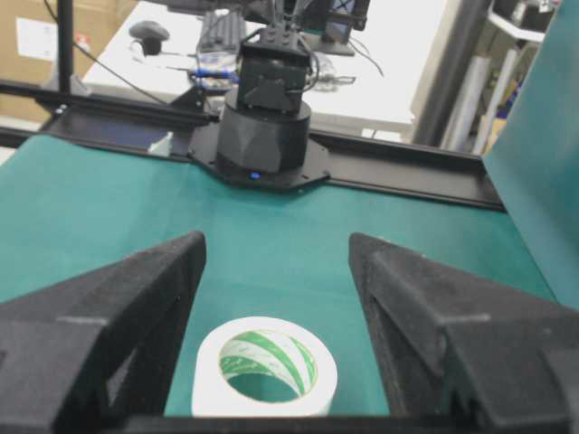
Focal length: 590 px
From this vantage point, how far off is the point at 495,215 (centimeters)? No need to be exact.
79 cm
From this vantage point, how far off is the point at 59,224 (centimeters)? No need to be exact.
62 cm
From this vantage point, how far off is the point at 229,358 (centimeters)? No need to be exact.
45 cm
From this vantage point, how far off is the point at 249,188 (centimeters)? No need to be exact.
75 cm
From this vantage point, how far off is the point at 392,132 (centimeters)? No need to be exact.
122 cm
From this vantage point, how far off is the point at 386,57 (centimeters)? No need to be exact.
278 cm
